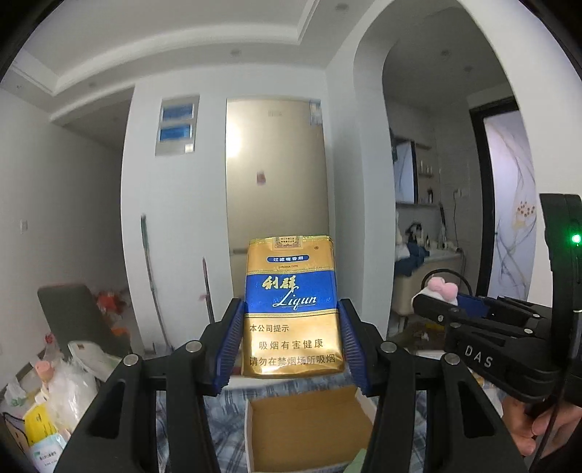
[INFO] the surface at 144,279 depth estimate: 1461 mm.
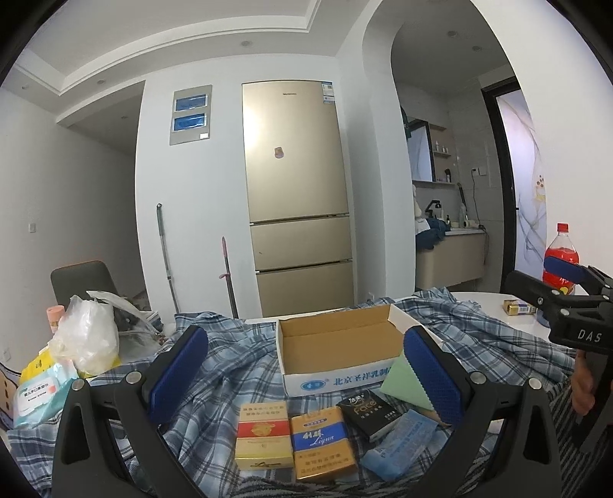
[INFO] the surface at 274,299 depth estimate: 1226 mm.
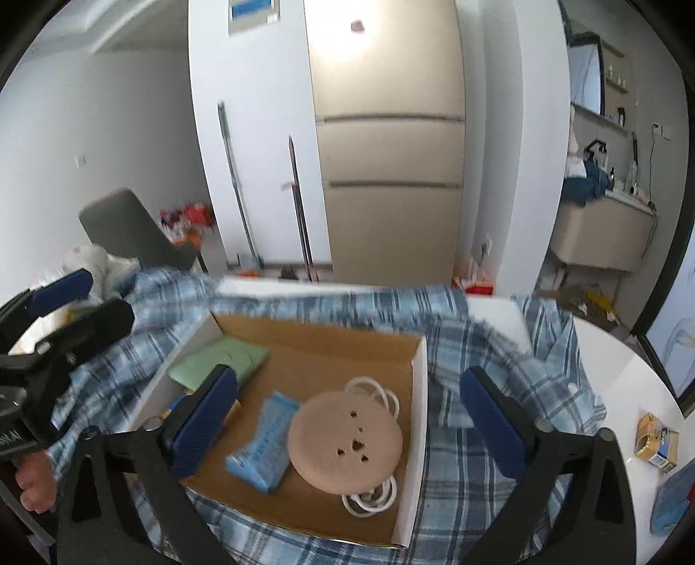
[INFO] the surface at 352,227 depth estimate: 1027 mm.
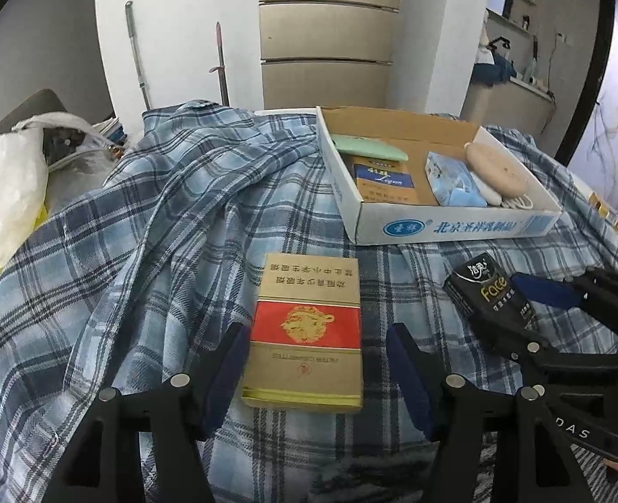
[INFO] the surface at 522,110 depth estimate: 1058 mm.
